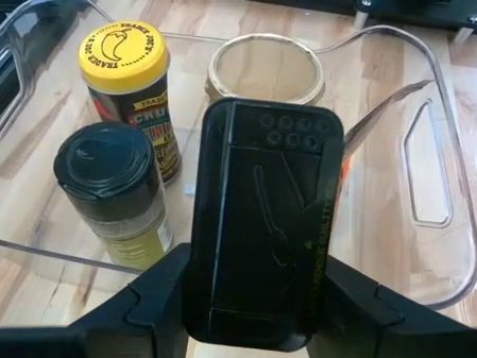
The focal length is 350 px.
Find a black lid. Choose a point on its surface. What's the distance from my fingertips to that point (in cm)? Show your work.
Where the fingertips would meet: at (245, 254), depth ≈ 11.0 cm
Black lid: at (103, 164), depth ≈ 15.0 cm
Forward = object depth - fingertip depth = 15.0 - 11.0 = 4.0 cm
Right of the fingertips ≈ -5.8 cm
Down from the fingertips ≈ -3.2 cm
Distance = √(forward² + right² + down²) = √(4.0² + (-5.8)² + (-3.2)²) = 7.7 cm
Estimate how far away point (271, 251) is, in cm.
7.7
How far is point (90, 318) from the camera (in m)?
0.06
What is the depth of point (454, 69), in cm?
34.3
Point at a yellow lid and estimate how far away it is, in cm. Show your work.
Pixel: (122, 49)
Opposite edges: (80, 65), (165, 48)
Apparent span = √((165 - 80)² + (65 - 48)²) = 87 px
Actual span ≈ 4.6 cm
Distance from the camera = focal length × actual span / apparent span = 350 × 4.6 / 87 = 18.5 cm
